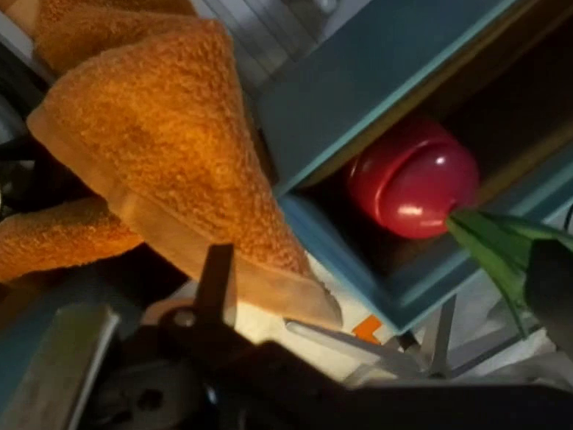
- Give me the depth of the toy radish located at (417, 181).
- about 21.3 centimetres
- i need the depth for the spot at pixel (30, 159)
- about 31.0 centimetres
- Where along the depth axis is the spot at pixel (179, 410), counting from the camera?
- about 10.4 centimetres
- How far apart, point to point, are the toy radish located at (417, 181) and the spot at pixel (46, 1)?
- about 21.0 centimetres
- Could you tell me how far apart the spot at pixel (482, 102) and the spot at pixel (54, 361) really are?
- about 22.2 centimetres
- how far away is the spot at pixel (482, 102) from the camera in this shot
- about 25.5 centimetres
